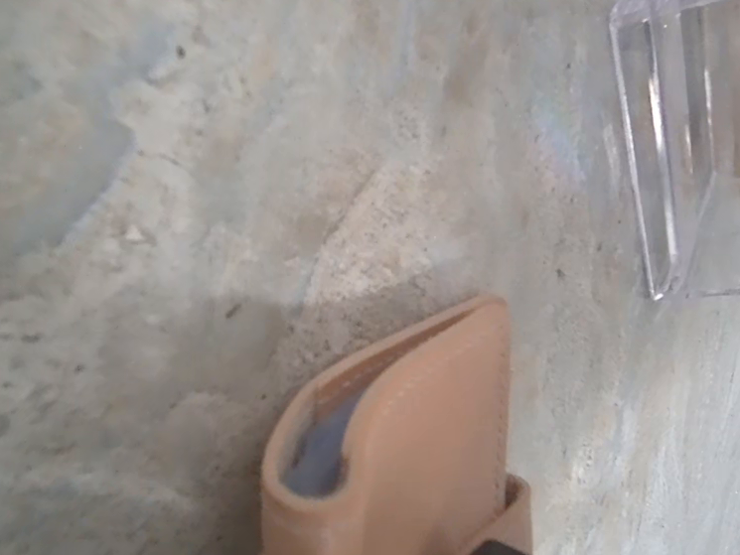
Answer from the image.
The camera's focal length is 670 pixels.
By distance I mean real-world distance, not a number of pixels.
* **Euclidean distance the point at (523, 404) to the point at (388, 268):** 0.069 metres
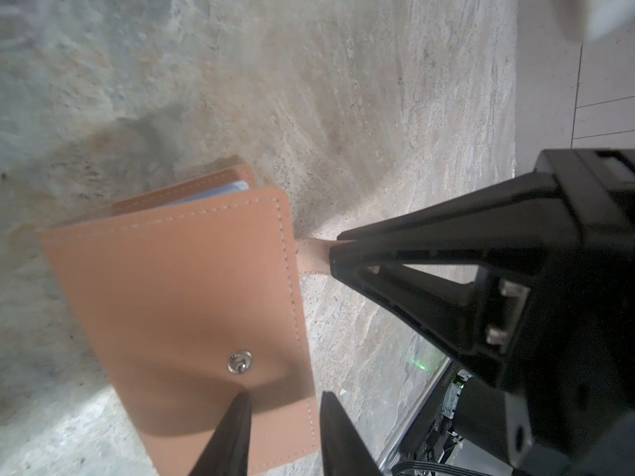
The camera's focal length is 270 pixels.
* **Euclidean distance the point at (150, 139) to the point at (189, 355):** 0.076 metres
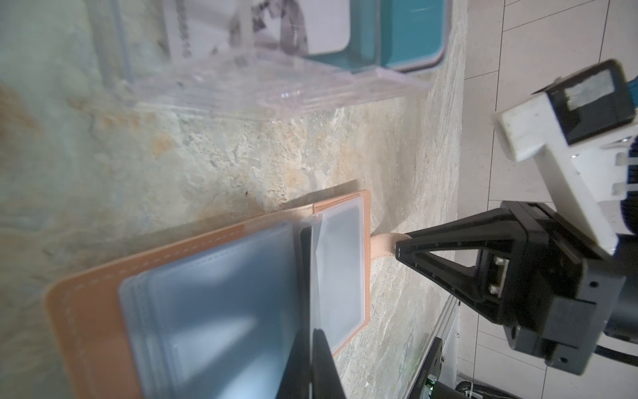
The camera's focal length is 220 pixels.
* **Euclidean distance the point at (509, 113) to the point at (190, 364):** 0.202 metres
